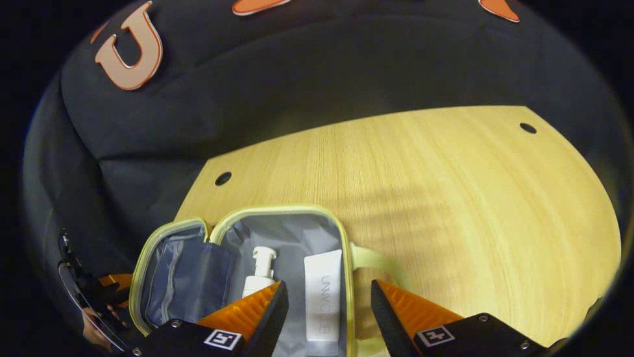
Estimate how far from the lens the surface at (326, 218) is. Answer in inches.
Around 10.7 in.
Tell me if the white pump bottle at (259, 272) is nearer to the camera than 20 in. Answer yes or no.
Yes.
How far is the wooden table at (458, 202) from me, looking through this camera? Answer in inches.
Around 11.5 in.
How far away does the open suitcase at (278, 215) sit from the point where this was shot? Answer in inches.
Around 11.4 in.
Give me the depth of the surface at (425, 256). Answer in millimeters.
Around 244 mm.
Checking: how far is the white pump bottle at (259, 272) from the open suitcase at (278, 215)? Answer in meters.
Around 0.092 m.
